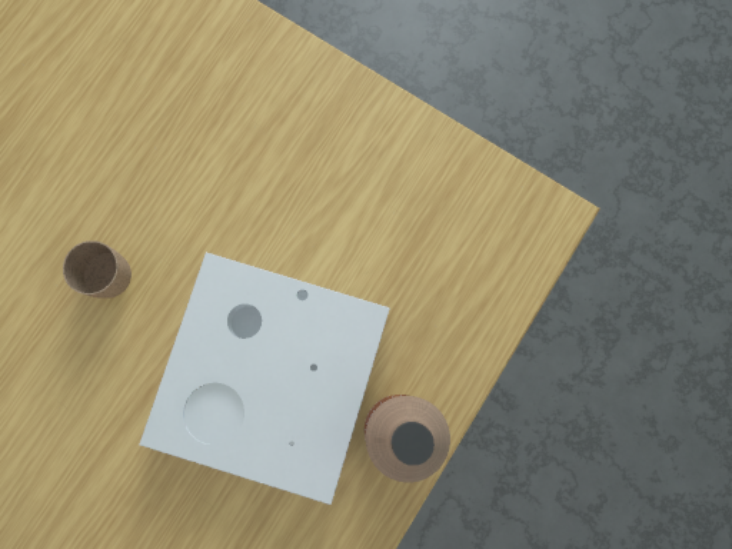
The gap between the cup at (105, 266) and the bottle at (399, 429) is 257 mm.
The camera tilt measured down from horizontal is 81°.
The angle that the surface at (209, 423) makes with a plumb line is 90°.
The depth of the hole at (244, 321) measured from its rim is 23 mm.
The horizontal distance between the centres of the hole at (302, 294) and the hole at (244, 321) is 57 mm.
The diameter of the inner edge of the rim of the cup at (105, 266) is 46 mm.
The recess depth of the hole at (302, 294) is 6 mm.
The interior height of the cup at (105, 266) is 42 mm.
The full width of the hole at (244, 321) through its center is 32 mm.
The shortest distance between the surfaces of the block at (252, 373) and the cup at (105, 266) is 67 mm.
